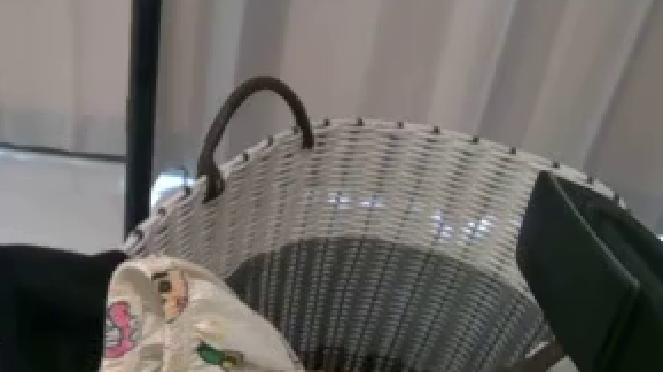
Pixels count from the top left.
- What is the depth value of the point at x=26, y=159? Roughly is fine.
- 141cm
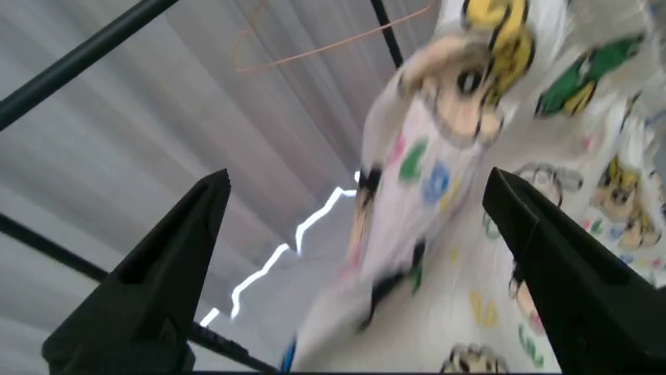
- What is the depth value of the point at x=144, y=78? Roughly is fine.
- 109cm
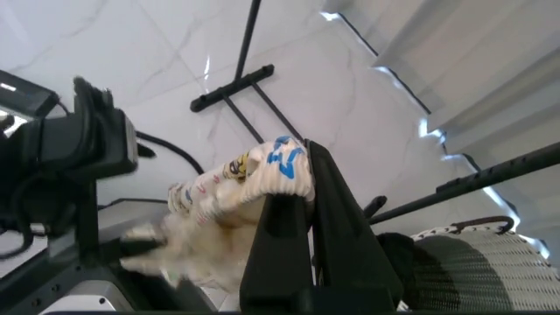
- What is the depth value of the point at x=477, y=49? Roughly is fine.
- 111cm
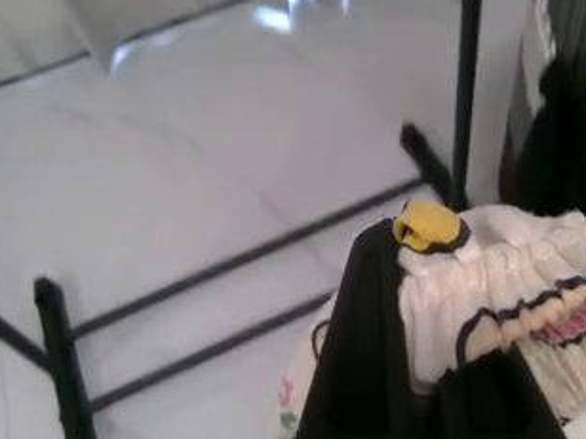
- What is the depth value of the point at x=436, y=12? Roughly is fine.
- 141cm
